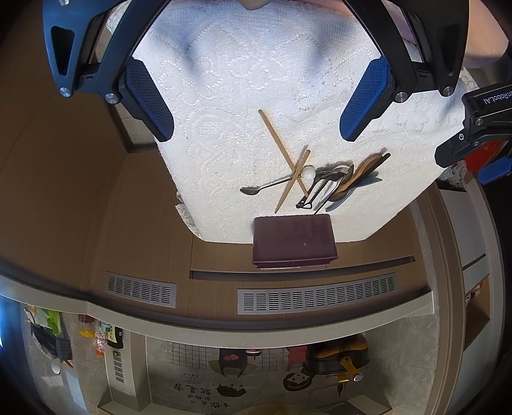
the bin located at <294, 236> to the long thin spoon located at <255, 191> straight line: 14.1 cm
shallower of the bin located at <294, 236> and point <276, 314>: the bin located at <294, 236>
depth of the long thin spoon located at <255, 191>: 34.2 cm
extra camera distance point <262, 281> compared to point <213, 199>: 19.2 cm
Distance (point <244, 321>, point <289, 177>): 44.5 cm
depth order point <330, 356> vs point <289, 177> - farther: point <330, 356>
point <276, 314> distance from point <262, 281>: 11.5 cm
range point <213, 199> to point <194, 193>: 4.2 cm
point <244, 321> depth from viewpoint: 49.5 cm
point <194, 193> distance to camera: 35.4 cm
